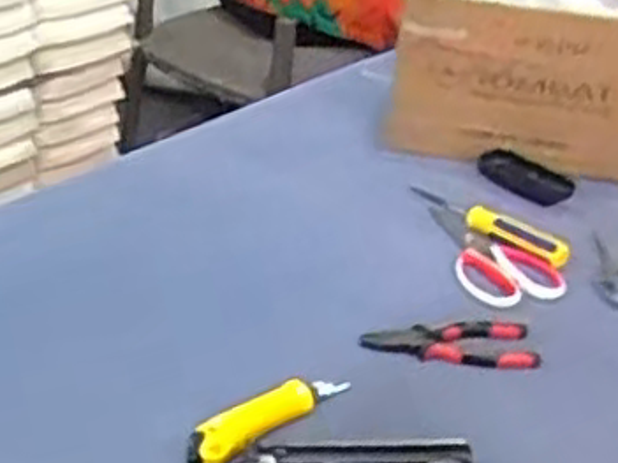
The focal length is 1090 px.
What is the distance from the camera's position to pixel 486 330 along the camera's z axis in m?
1.028

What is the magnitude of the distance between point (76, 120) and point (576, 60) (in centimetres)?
110.3

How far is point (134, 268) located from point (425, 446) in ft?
1.265

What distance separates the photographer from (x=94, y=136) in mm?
2091

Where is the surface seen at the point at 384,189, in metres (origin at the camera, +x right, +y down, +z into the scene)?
(0.084, -0.047, 1.242)

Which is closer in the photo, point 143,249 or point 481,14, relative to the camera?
point 143,249

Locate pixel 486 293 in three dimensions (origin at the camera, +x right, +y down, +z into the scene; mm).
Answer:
(173, 61, 1091)

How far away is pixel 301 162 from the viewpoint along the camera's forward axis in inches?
50.84

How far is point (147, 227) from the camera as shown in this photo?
3.755ft

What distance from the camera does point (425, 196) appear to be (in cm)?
123.3

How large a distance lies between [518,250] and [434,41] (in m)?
0.268

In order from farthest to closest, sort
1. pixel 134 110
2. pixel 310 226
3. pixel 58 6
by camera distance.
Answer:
pixel 134 110, pixel 58 6, pixel 310 226

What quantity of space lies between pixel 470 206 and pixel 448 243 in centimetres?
6.1

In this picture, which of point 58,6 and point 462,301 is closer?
point 462,301

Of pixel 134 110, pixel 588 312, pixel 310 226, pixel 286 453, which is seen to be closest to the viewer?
pixel 286 453

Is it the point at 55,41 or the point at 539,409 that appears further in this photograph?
the point at 55,41

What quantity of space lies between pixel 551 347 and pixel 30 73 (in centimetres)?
120.4

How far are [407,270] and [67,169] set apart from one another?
1099 millimetres

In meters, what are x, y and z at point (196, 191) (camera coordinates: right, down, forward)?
(-0.125, -0.045, 1.215)

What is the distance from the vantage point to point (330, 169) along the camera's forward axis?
127.7 centimetres

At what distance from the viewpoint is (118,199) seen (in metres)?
1.173

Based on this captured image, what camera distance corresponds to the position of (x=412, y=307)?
3.704 feet

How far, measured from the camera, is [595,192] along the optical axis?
4.183 ft
